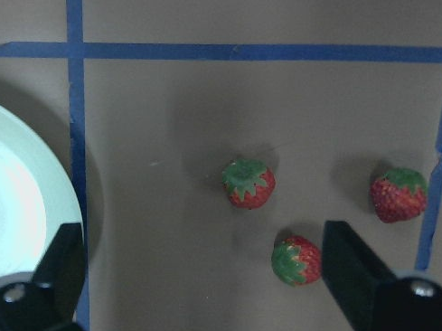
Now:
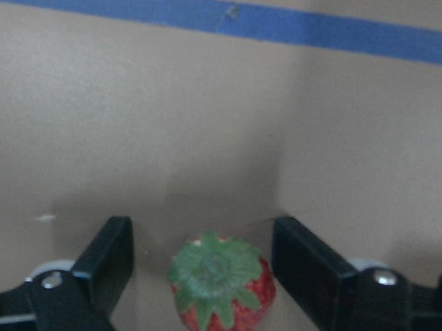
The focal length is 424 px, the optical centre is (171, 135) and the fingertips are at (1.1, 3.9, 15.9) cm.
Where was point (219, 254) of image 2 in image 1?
[245, 165]
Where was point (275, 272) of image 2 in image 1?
[275, 173]
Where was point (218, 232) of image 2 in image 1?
[243, 159]
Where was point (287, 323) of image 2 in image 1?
[286, 206]
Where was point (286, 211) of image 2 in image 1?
[276, 144]
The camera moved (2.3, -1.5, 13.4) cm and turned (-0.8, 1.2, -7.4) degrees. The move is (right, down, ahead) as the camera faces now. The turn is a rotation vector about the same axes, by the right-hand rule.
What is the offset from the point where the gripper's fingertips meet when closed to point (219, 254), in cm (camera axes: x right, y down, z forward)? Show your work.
In image 1: (245, 165)
Lens distortion: small
Corrected for the turn = (245, 165) rotated by (0.8, -1.2, 7.4) degrees = (232, 168)
Parallax in y = 168 - 254 = -86 px
Pixels from centre = 168 - 135 = 33 px
Depth = (focal length * move down - pixels from centre * move ahead) / parallax = (424 * (-1.5) - 33 * 13.4) / (-86) = (-636 - 442.2) / (-86) = -1078.2 / (-86) = 12.5 cm
Right of the camera = (x - centre x) * depth / focal length = (219 - 171) * 12.5 / 424 = 1.4 cm
Down from the camera = (y - centre y) * depth / focal length = (254 - 135) * 12.5 / 424 = 3.5 cm
Offset = (right, down, depth) - fingertips = (1.4, 3.5, 12.5) - (1.1, 3.9, 15.9) = (0.3, -0.4, -3.4) cm
If I closed now, would that point be between the fingertips? maybe
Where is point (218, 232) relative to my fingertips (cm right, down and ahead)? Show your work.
In image 1: (243, 159)
Lens distortion: small
Corrected for the turn = (243, 159) rotated by (0.8, -1.2, 7.4) degrees = (231, 161)
Parallax in y = 161 - 232 = -71 px
Pixels from centre = 161 - 135 = 26 px
Depth = (focal length * move down - pixels from centre * move ahead) / parallax = (424 * (-1.5) - 26 * 13.4) / (-71) = (-636 - 348.4) / (-71) = -984.4 / (-71) = 13.9 cm
Right of the camera = (x - centre x) * depth / focal length = (218 - 171) * 13.9 / 424 = 1.5 cm
Down from the camera = (y - centre y) * depth / focal length = (232 - 135) * 13.9 / 424 = 3.2 cm
Offset = (right, down, depth) - fingertips = (1.5, 3.2, 13.9) - (1.1, 3.9, 15.9) = (0.4, -0.7, -2.0) cm
If I closed now, would that point be between the fingertips? maybe
